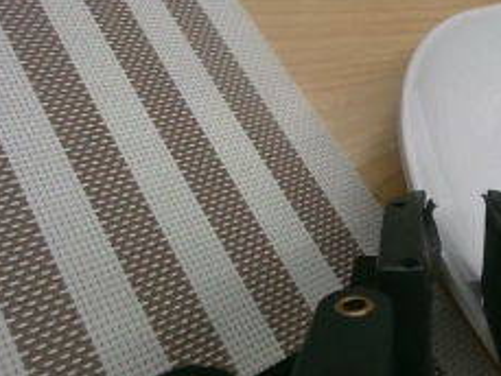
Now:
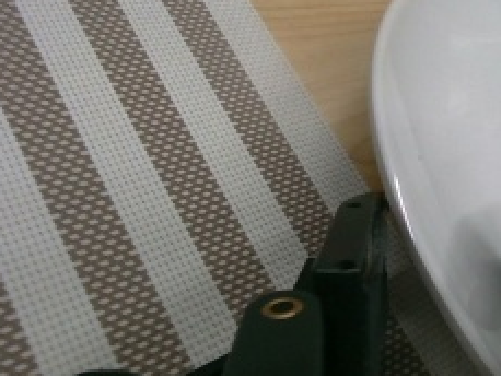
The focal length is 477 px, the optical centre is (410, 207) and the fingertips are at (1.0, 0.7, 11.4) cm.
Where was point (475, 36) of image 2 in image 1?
[482, 81]
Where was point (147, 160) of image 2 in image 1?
[183, 181]
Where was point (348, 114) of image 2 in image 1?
[371, 158]
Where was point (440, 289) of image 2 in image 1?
[462, 292]
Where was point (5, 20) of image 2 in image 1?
[41, 34]
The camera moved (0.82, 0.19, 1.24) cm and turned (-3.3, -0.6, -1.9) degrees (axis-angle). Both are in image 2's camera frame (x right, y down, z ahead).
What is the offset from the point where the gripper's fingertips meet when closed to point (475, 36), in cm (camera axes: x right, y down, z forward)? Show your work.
In image 1: (482, 81)
Lens distortion: small
With the camera's turn undone = (482, 81) rotated by (3.3, 0.6, 1.9) degrees = (493, 53)
Shift in x = 493 - 475 = 18 px
Pixels from centre = 493 - 410 = 83 px
Depth = (focal length * move right - pixels from centre * move ahead) / shift = (477 * 0.82 - 83 * 1.24) / 18 = (391.14 - 102.92) / 18 = 288.22 / 18 = 16.0 cm
Right of the camera = (x - centre x) * depth / focal length = (475 - 410) * 16.0 / 477 = 2.2 cm
Down from the camera = (y - centre y) * depth / focal length = (36 - 207) * 16.0 / 477 = -5.7 cm
From the fingertips = (right, down, depth) - fingertips = (2.2, -5.7, 16.0) - (1.0, 0.7, 11.4) = (1.2, -6.4, 4.6) cm
Would closing now pinch that exact spot? no
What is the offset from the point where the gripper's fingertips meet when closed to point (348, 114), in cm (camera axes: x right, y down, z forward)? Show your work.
In image 1: (371, 158)
Lens distortion: small
With the camera's turn undone = (371, 158) rotated by (3.3, 0.6, 1.9) degrees = (378, 129)
Shift in x = 378 - 348 = 30 px
Pixels from centre = 378 - 410 = -32 px
Depth = (focal length * move right - pixels from centre * move ahead) / shift = (477 * 0.82 - (-32) * 1.24) / 30 = (391.14 - (-39.68)) / 30 = 430.82 / 30 = 14.4 cm
Right of the camera = (x - centre x) * depth / focal length = (348 - 410) * 14.4 / 477 = -1.9 cm
Down from the camera = (y - centre y) * depth / focal length = (114 - 207) * 14.4 / 477 = -2.8 cm
From the fingertips = (right, down, depth) - fingertips = (-1.9, -2.8, 14.4) - (1.0, 0.7, 11.4) = (-2.9, -3.5, 3.0) cm
Would closing now pinch that exact spot? no
